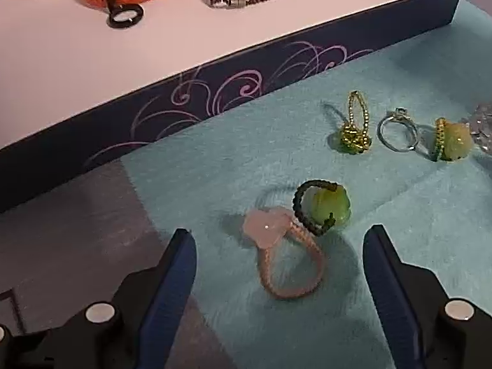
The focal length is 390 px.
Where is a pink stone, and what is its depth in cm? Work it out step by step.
Pixel: (263, 226)
Edges: (251, 238), (281, 207)
Size in the image = √((281 - 251)² + (238 - 207)²) = 43 px
Actual size ≈ 1.6 cm
Depth = focal length × actual size / size in the image = 390 × 1.6 / 43 = 14.5 cm
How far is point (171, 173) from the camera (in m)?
0.150
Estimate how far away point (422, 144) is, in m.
0.164
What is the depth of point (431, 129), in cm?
17.0
